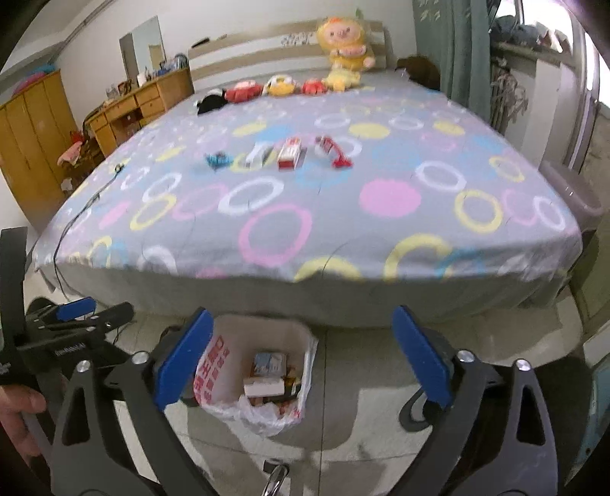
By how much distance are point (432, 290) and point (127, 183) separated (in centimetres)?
80.3

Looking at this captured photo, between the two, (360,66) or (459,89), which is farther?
(360,66)

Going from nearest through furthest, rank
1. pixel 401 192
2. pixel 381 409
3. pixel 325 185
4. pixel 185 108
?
pixel 401 192 → pixel 325 185 → pixel 381 409 → pixel 185 108

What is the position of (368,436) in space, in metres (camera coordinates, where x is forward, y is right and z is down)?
(0.437, 0.164, 0.493)

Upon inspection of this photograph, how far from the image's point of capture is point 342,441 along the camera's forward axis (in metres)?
0.438

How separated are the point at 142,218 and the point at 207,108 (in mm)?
891

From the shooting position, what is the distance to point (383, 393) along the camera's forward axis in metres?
0.512

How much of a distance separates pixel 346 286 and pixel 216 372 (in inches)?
14.99

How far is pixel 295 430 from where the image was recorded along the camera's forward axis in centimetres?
47.0

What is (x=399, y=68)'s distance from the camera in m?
1.320

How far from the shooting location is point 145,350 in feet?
2.102

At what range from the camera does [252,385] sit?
512mm

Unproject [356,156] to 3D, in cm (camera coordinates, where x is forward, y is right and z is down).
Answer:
(44.4, 10.3, -17.8)

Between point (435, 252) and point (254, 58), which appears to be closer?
point (435, 252)

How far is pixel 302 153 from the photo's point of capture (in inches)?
18.70

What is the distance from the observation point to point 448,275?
273mm

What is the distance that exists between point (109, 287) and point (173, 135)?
0.686 metres
